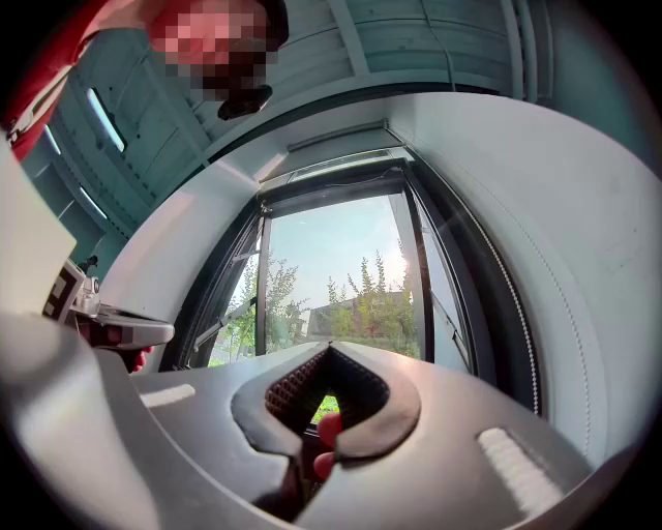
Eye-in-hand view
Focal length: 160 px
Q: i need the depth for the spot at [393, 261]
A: 54.7 cm
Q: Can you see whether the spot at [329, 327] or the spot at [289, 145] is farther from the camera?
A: the spot at [289, 145]
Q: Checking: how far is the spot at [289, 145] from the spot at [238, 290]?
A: 116.3 cm
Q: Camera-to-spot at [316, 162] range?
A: 65.1 cm
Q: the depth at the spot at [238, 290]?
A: 60.2 cm
